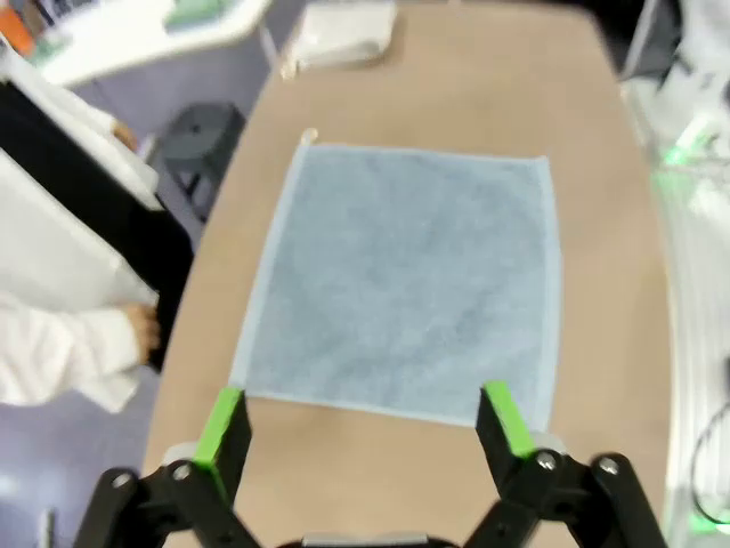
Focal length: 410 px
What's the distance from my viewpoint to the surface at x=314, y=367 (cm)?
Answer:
44
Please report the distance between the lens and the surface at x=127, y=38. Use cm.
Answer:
89
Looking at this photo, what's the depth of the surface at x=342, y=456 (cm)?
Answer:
39
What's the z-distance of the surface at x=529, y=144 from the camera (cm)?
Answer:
51
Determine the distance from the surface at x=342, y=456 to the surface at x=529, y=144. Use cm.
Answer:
46
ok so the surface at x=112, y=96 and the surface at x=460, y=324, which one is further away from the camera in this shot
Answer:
surface at x=112, y=96
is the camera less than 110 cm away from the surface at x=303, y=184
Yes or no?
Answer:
Yes
